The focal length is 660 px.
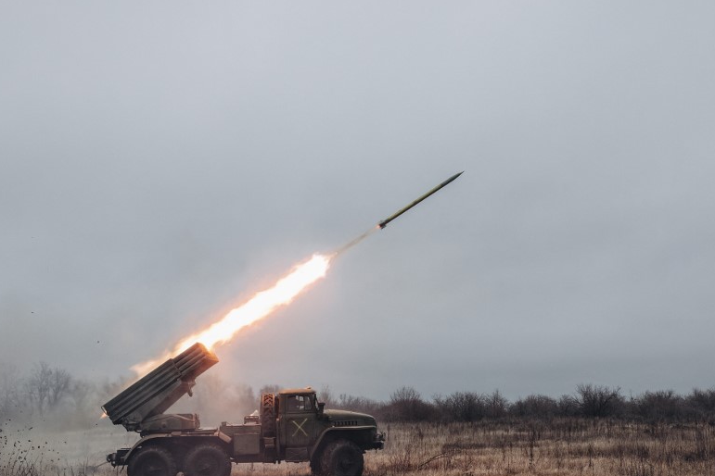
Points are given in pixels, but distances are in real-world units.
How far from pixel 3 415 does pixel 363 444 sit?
1884 cm

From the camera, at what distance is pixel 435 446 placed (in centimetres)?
2865

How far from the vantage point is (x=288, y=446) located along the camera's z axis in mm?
20824

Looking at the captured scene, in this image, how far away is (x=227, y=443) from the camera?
20793 mm

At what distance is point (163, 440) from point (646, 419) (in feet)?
106

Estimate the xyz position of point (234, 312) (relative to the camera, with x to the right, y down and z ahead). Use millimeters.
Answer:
(-4318, 2632, 23129)

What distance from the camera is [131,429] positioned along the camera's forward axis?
2112 cm

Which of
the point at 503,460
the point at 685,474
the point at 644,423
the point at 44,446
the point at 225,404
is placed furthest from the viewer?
the point at 225,404

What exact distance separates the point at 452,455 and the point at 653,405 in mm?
30723

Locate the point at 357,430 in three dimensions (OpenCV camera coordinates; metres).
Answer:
(0.00, 6.07, 20.80)

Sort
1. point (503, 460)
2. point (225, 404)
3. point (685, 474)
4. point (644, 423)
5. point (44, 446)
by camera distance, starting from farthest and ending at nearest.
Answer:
1. point (225, 404)
2. point (644, 423)
3. point (44, 446)
4. point (503, 460)
5. point (685, 474)

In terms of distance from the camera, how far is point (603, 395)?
46.9 m

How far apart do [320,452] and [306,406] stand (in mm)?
1505

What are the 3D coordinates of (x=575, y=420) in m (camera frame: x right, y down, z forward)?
(13.39, 11.29, 40.66)

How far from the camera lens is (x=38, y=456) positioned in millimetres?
26891

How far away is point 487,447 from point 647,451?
255 inches

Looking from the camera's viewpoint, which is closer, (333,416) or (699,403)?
(333,416)

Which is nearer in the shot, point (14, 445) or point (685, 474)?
point (685, 474)

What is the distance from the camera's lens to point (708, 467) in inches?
795

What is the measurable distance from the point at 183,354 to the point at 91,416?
803cm

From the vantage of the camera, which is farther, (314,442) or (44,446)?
(44,446)

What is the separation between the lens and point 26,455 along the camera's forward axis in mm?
26030

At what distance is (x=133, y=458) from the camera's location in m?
20.3
